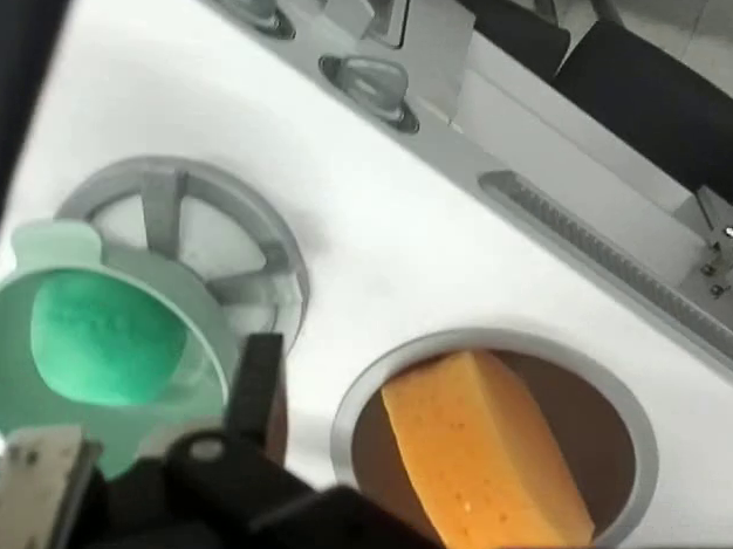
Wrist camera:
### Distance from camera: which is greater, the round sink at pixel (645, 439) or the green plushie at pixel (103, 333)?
The round sink.

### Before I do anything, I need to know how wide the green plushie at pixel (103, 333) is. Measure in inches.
Approx. 2.4 in.

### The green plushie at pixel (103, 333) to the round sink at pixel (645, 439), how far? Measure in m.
Approx. 0.259 m.

